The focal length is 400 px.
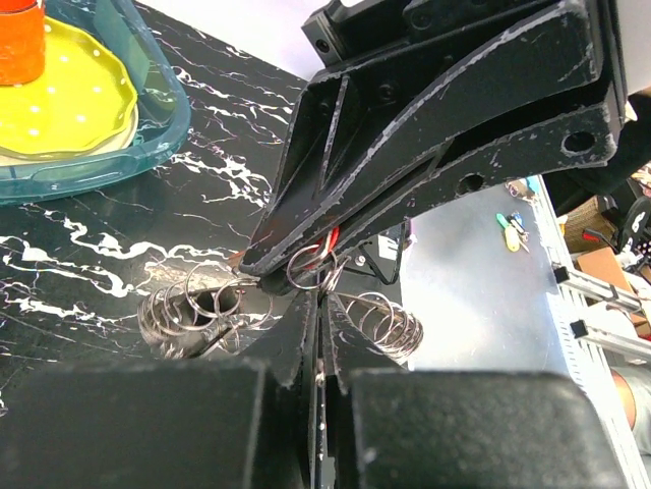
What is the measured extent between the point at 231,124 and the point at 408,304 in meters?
0.35

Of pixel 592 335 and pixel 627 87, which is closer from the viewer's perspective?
pixel 627 87

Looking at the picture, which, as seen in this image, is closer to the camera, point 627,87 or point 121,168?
point 627,87

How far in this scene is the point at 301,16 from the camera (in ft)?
2.31

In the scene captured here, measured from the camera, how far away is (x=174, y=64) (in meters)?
0.55

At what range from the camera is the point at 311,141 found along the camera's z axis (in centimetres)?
15.9

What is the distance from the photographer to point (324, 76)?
0.493 ft

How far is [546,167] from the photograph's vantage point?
0.403 feet

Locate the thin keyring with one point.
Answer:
[309, 271]

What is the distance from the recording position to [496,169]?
0.13 meters

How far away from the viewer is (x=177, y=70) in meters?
0.54

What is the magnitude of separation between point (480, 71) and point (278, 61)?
0.63 metres

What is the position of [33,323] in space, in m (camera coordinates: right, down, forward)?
(-0.247, 0.063, 0.330)

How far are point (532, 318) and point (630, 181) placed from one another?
2223 mm

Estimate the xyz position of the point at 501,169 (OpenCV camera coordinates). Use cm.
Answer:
(5.6, -2.5, 12.6)

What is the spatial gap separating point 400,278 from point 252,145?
278 millimetres

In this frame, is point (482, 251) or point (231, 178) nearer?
point (231, 178)

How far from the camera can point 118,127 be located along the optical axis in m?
0.42
